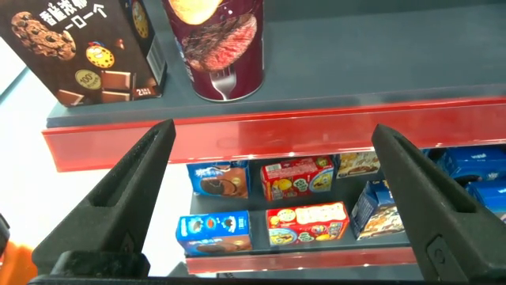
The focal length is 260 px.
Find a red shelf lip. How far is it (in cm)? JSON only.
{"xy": [394, 256], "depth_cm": 52.2}
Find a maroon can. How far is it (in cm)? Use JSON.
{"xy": [217, 26], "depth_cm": 16.9}
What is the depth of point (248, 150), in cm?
22.1
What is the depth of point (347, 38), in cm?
26.0
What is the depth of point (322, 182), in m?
0.570
